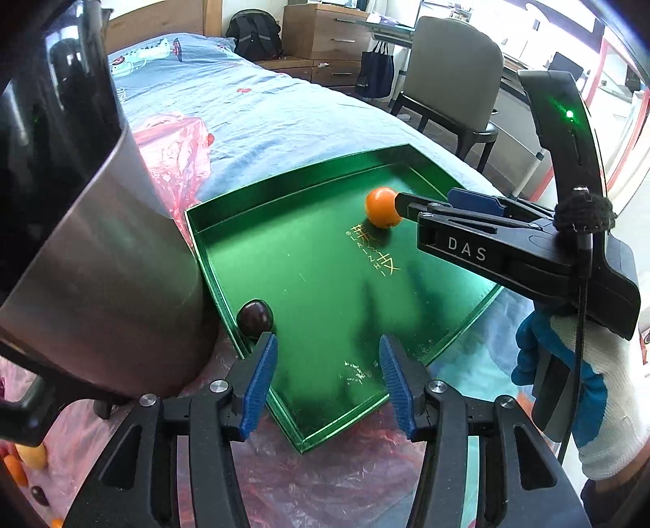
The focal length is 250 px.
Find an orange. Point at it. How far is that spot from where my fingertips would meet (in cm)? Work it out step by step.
Where the fingertips would meet: pixel (326, 339), depth ~ 13.1 cm
Orange: pixel (382, 215), depth ~ 22.8 cm
Ahead = object depth - fingertip depth = 22.8 - 13.1 = 9.7 cm
Right of the fingertips ~ 5.3 cm
Down from the fingertips ~ -9.1 cm
Total distance = sqrt(ahead**2 + right**2 + down**2) = sqrt(9.7**2 + 5.3**2 + (-9.1)**2) = 14.3 cm
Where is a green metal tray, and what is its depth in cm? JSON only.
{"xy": [292, 241], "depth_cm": 23.1}
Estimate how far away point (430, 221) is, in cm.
11.4
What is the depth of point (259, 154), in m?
0.298
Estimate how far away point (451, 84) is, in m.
0.665
